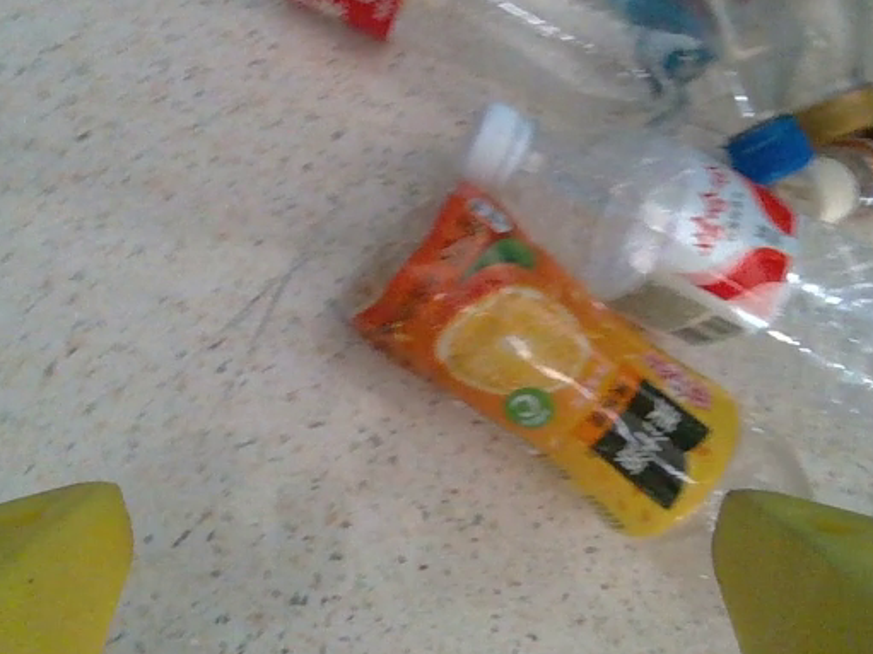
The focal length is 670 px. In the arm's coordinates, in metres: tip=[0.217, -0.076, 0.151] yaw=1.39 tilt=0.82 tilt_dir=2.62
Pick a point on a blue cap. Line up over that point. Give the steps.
Blue cap: pixel (764, 147)
Spot straight below the gripper: (279, 493)
Gap right in the image ≈ 0.192 m
Gap up in the image ≈ 0.140 m
Image right, in the arm's axes = (cos(yaw), sin(yaw)) = (cos(1.39), sin(1.39)) = (0.180, 0.984)
Image up, in the arm's axes = (-sin(yaw), cos(yaw)) = (-0.984, 0.180)
Move = gap right * image right + gap up * image up = 0.192 * (0.180, 0.984) + 0.140 * (-0.984, 0.180) = (-0.103, 0.214) m
Goal = tip + move = (0.217, -0.076) + (-0.103, 0.214) = (0.114, 0.138) m
Length of the move = sqrt((-0.103)^2 + 0.214^2) = 0.237 m
Lined up already (within 0.02 m)? 0.237 >= 0.02, so no
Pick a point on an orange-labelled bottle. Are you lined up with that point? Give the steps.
Orange-labelled bottle: pixel (547, 366)
Spot straight below the gripper: (279, 493)
Gap right in the image ≈ 0.070 m
Gap up in the image ≈ 0.037 m
Image right, in the arm's axes = (cos(yaw), sin(yaw)) = (cos(1.39), sin(1.39)) = (0.180, 0.984)
Image up, in the arm's axes = (-sin(yaw), cos(yaw)) = (-0.984, 0.180)
Move = gap right * image right + gap up * image up = 0.070 * (0.180, 0.984) + 0.037 * (-0.984, 0.180) = (-0.024, 0.076) m
Goal = tip + move = (0.217, -0.076) + (-0.024, 0.076) = (0.193, 0.000) m
Length of the move = sqrt((-0.024)^2 + 0.076^2) = 0.080 m
Lined up (within 0.02 m)? 0.080 >= 0.02, so no
